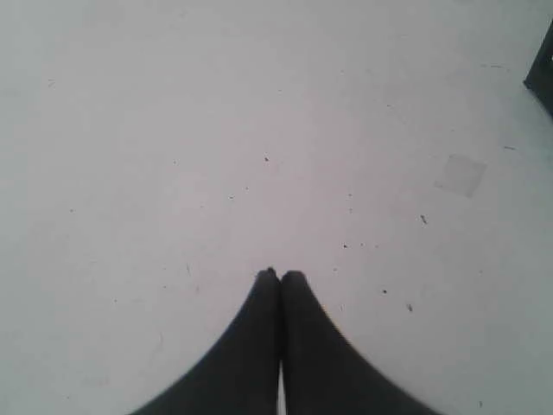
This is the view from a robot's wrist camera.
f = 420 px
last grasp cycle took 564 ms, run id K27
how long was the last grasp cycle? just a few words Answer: 564 ms
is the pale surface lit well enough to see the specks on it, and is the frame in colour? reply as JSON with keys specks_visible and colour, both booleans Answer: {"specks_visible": true, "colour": true}
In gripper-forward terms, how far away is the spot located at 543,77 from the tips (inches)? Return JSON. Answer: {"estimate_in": 12.2}
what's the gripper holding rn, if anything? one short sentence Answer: It doesn't appear to be holding anything.
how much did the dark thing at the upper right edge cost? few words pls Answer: Can't tell from a photo.
